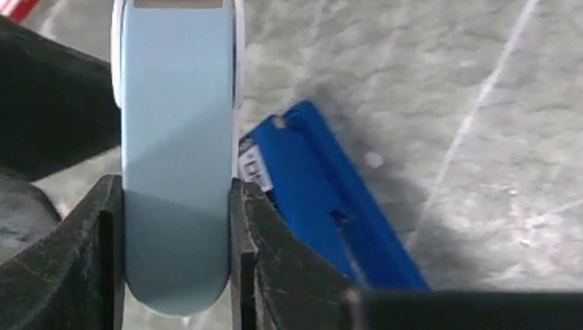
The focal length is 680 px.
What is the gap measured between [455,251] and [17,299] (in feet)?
0.70

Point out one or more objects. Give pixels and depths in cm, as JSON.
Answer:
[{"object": "small pale-blue block", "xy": [175, 142], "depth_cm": 13.2}]

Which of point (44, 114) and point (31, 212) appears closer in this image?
point (31, 212)

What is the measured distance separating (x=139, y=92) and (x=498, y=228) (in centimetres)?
16.9

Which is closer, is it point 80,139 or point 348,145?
point 80,139

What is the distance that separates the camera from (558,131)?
236mm

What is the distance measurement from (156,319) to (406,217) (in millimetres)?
189

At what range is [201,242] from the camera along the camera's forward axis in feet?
0.45

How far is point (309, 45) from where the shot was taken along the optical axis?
0.29 metres

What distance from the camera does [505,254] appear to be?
10.20 inches

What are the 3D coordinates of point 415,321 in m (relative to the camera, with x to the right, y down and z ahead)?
(0.006, 0.008, 0.035)

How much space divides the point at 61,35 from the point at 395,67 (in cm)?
22.2

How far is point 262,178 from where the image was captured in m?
0.27

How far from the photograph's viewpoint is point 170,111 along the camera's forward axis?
13.1 cm

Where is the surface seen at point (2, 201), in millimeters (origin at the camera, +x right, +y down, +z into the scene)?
(-61, 8, 137)

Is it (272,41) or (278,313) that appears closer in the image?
(278,313)

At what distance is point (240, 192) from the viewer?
0.13 meters

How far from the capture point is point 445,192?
0.27 metres
